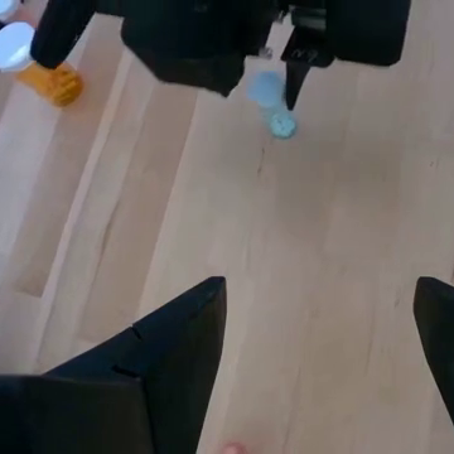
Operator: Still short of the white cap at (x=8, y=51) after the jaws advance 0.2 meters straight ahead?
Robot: yes
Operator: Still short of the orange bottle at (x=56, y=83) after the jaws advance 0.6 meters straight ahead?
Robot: no
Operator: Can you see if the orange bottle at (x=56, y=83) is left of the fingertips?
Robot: yes
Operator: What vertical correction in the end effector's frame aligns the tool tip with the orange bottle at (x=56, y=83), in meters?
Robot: 0.056 up
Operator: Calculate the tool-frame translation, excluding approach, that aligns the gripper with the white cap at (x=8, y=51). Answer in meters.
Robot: 0.245 to the left; 0.082 up
